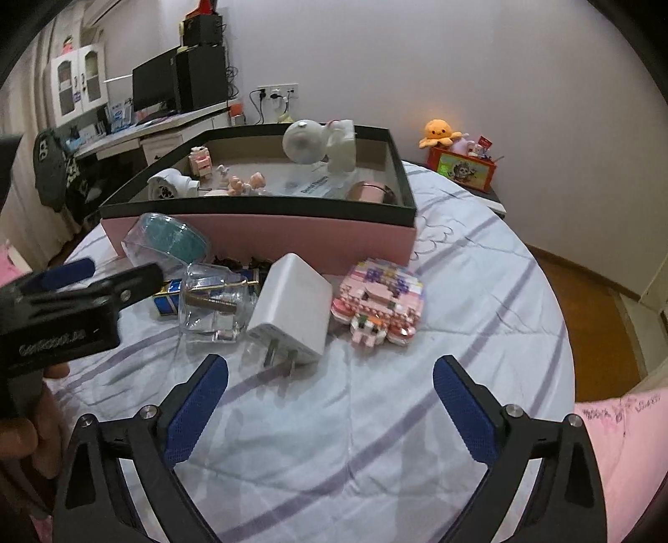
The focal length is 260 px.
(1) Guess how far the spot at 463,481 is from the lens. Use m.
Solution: 0.086
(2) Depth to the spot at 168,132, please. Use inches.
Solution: 33.9
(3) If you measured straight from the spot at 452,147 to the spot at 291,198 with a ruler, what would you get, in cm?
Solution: 116.2
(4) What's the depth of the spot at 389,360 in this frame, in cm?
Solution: 13.8
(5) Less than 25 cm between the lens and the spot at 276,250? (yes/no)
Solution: Yes.
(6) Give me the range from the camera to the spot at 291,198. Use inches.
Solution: 5.9
